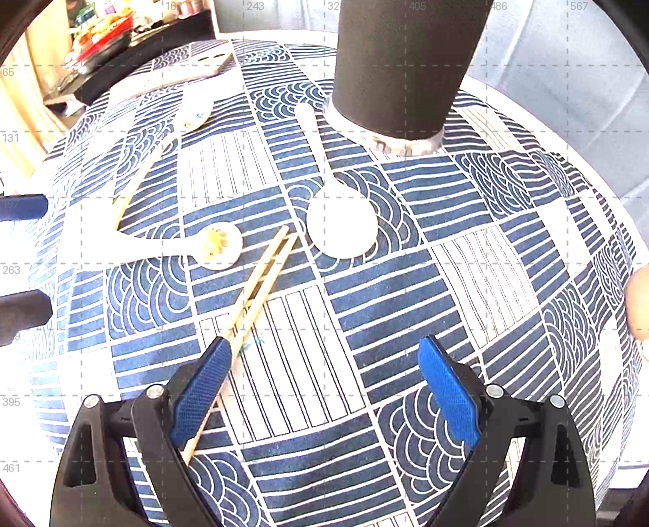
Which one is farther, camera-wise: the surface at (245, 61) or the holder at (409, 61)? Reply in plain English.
The surface at (245, 61).
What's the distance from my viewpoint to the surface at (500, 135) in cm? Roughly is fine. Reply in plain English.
Around 22 cm.
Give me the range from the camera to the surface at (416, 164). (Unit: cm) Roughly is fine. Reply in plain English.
Maybe 18 cm.
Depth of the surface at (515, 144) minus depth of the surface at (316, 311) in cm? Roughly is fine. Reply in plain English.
Roughly 9 cm farther from the camera.
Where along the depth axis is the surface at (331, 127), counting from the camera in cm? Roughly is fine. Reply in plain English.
The depth is 20 cm.
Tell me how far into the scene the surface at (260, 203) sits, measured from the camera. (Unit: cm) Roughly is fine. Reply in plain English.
Looks like 16 cm.
